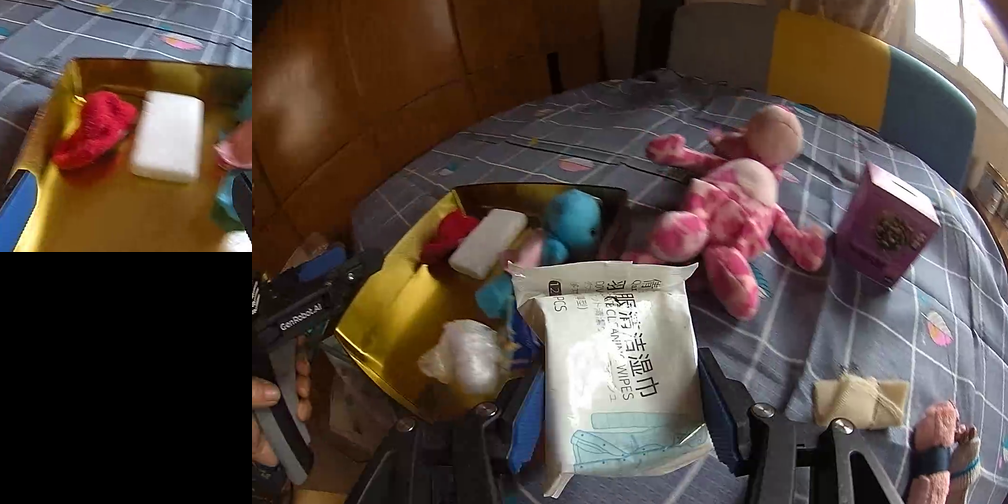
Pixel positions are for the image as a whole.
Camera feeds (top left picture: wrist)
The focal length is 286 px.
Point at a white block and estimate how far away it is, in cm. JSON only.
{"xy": [169, 142], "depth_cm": 25.0}
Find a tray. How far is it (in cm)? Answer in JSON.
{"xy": [99, 234], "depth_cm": 20.2}
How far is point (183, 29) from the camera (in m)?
0.464
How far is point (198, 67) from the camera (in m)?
0.304
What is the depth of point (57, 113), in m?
0.268
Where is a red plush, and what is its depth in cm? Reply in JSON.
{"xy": [97, 130], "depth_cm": 24.8}
